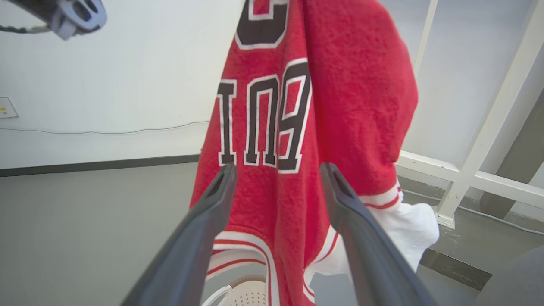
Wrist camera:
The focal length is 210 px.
Say how far the surface at (126, 211) is from the surface at (70, 128).
Options: 53 cm | 115 cm
Answer: 53 cm
What is the direct line distance between the surface at (152, 161) and the surface at (287, 160)?
Options: 191 cm | 554 cm | 325 cm | 112 cm
Answer: 112 cm
Work out which of the surface at (126, 211) and the surface at (63, 170) is closer to the camera.
Options: the surface at (63, 170) | the surface at (126, 211)
Answer: the surface at (126, 211)
Note to self: check how much farther the surface at (70, 128) is from the camera than the surface at (287, 160).
Options: 163 cm | 79 cm | 114 cm
Answer: 79 cm
What's the camera depth reading for the surface at (443, 165)?
Options: 61 cm | 35 cm
Answer: 61 cm
Distance of the surface at (152, 161) from the lens?
Options: 257 cm | 106 cm | 165 cm
Answer: 106 cm
